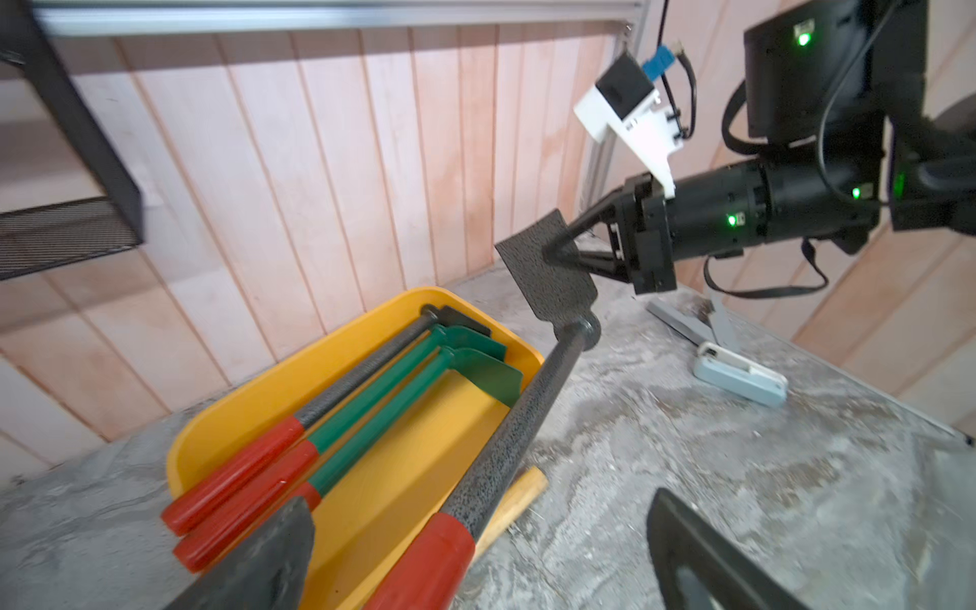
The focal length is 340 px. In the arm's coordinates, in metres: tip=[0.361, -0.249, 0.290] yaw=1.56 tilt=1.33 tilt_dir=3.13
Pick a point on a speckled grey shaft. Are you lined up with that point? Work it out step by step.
Speckled grey shaft: pixel (476, 496)
Where the gripper would land if lowered vertically: below the picture
Error right in the picture ≈ -0.001 m
Error up in the picture ≈ 0.027 m
Picture right, in the arm's axes = (cos(yaw), sin(yaw)) = (cos(1.56), sin(1.56)) = (0.011, 1.000)
Picture up, in the arm's axes = (-sin(yaw), cos(yaw)) = (-1.000, 0.011)
Move = error right * picture right + error up * picture up = -0.001 * (0.011, 1.000) + 0.027 * (-1.000, 0.011) = (-0.027, -0.001) m
Goal = tip + move = (0.361, -0.249) + (-0.027, -0.001) = (0.334, -0.250) m
Distance to move = sqrt((-0.027)^2 + (-0.001)^2) = 0.027 m
Lined up (within 0.02 m)? 0.027 >= 0.02, so no
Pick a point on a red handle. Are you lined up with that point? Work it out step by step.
Red handle: pixel (194, 505)
Where the gripper would land if lowered vertically: below the picture
Error right in the picture ≈ -0.222 m
Error up in the picture ≈ 0.071 m
Picture right, in the arm's axes = (cos(yaw), sin(yaw)) = (cos(1.56), sin(1.56)) = (0.011, 1.000)
Picture up, in the arm's axes = (-sin(yaw), cos(yaw)) = (-1.000, 0.011)
Move = error right * picture right + error up * picture up = -0.222 * (0.011, 1.000) + 0.071 * (-1.000, 0.011) = (-0.073, -0.221) m
Goal = tip + move = (0.361, -0.249) + (-0.073, -0.221) = (0.288, -0.470) m
Distance to move = sqrt((-0.073)^2 + (-0.221)^2) = 0.233 m
Lined up (within 0.02 m)? 0.233 >= 0.02, so no
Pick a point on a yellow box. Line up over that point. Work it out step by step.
Yellow box: pixel (371, 515)
Where the gripper would land if lowered vertically: below the picture
Error right in the picture ≈ -0.110 m
Error up in the picture ≈ 0.099 m
Picture right, in the arm's axes = (cos(yaw), sin(yaw)) = (cos(1.56), sin(1.56)) = (0.011, 1.000)
Picture up, in the arm's axes = (-sin(yaw), cos(yaw)) = (-1.000, 0.011)
Move = error right * picture right + error up * picture up = -0.110 * (0.011, 1.000) + 0.099 * (-1.000, 0.011) = (-0.100, -0.109) m
Goal = tip + move = (0.361, -0.249) + (-0.100, -0.109) = (0.261, -0.358) m
Distance to move = sqrt((-0.100)^2 + (-0.109)^2) = 0.148 m
Lined up before the move (within 0.02 m)? 0.148 >= 0.02, so no
